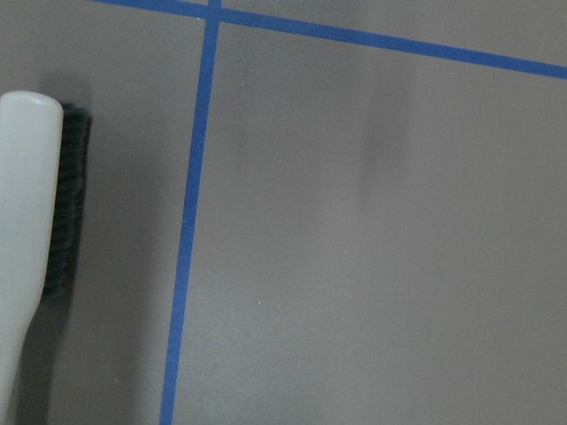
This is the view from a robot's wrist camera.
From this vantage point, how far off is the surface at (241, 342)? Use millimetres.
325 millimetres.
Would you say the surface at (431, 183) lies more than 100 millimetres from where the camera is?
Yes.
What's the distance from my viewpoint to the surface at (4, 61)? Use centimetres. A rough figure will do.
29 centimetres.
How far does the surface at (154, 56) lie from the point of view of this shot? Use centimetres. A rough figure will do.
30 centimetres.
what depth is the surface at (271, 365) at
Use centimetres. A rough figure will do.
33 centimetres.
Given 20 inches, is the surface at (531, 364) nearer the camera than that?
Yes.
